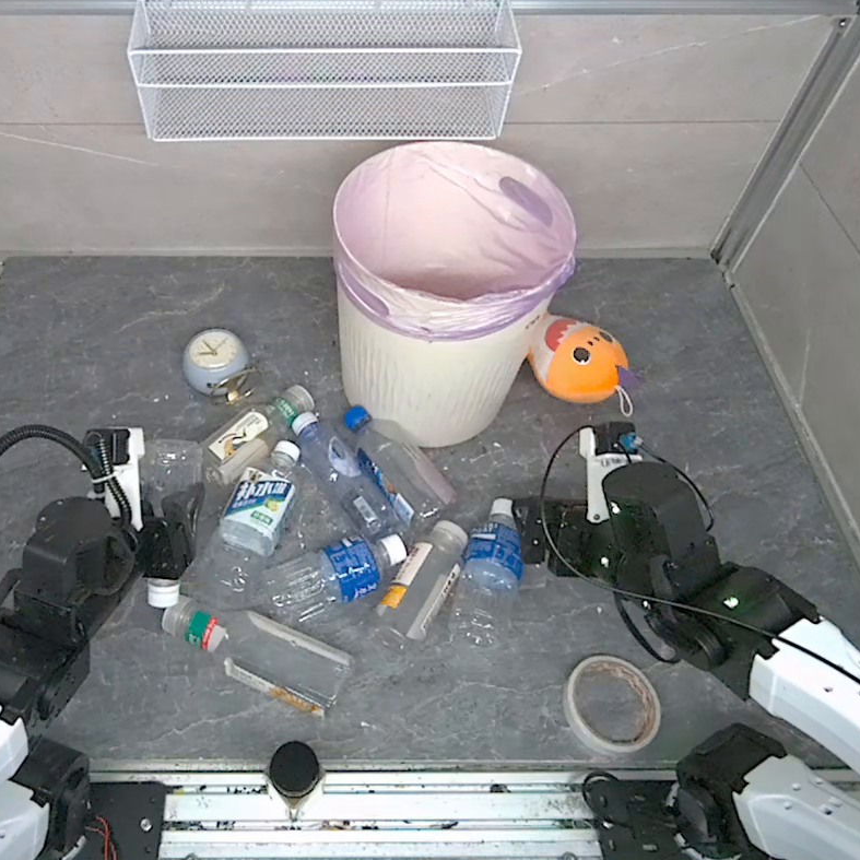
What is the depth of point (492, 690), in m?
0.83
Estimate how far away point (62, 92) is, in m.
1.04
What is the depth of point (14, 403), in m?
1.06
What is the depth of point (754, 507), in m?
0.97
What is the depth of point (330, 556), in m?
0.86
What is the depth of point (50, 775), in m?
0.65
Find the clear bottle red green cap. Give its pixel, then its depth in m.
(277, 659), 0.852 m
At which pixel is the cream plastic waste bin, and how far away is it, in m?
(438, 389), 0.899 m
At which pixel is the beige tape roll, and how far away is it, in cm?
(610, 703), 82.8 cm
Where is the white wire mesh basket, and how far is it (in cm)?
(199, 78), 89.8 cm
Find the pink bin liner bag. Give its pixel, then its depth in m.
(439, 242), 1.034 m
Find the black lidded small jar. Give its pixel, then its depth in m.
(293, 766), 0.705 m
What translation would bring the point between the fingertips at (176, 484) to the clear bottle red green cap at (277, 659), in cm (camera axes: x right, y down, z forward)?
10.1, 19.5, 3.9
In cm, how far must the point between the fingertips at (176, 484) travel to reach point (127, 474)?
10.5
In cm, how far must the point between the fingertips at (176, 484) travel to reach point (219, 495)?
16.4
